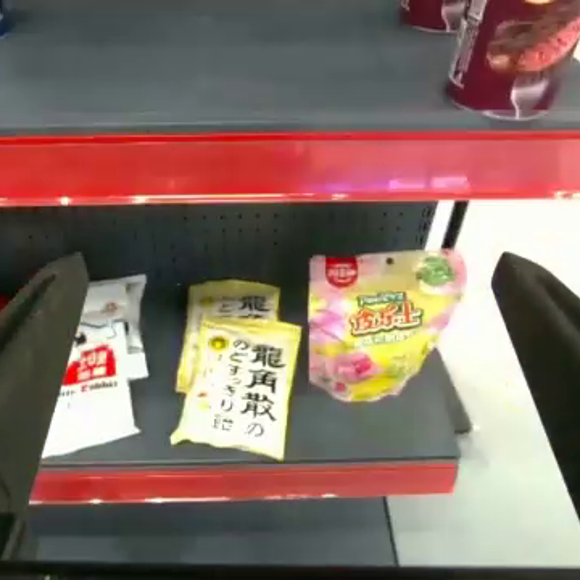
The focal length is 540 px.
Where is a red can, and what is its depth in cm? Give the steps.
Location: (517, 33)
Endpoints: (457, 38), (566, 64)
Span in pixels = √((566 − 457)² + (64 − 38)²) = 112 px
Physical span ≈ 6.0 cm
Depth = focal length × physical span / span in pixels = 540 × 6.0 / 112 = 28.9 cm
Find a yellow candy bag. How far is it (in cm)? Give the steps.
Location: (239, 397)
Endpoints: (193, 377), (290, 392)
Span in pixels = √((290 − 193)² + (392 − 377)²) = 98 px
Physical span ≈ 12.1 cm
Depth = focal length × physical span / span in pixels = 540 × 12.1 / 98 = 66.7 cm
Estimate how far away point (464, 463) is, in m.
1.23
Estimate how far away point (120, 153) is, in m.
0.31
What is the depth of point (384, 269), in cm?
56.4
